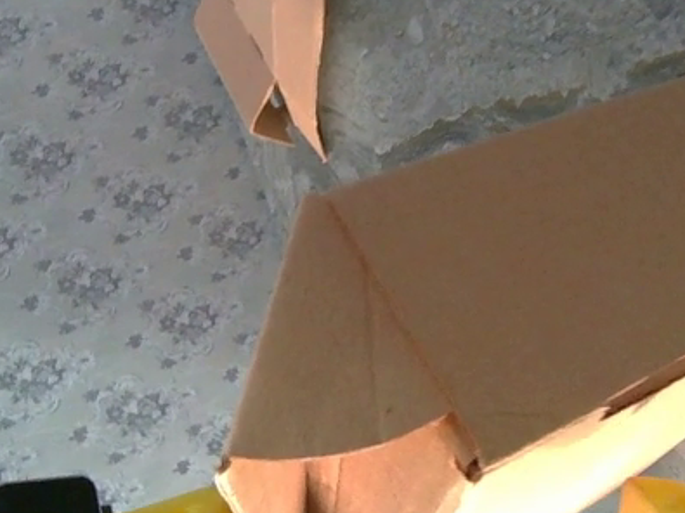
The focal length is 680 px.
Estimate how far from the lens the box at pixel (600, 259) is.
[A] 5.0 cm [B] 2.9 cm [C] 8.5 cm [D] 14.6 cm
C
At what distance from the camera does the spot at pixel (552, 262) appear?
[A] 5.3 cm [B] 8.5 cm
B
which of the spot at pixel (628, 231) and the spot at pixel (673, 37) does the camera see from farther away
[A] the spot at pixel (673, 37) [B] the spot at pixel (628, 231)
A
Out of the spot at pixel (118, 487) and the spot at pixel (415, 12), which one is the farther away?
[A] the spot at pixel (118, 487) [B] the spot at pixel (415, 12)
A
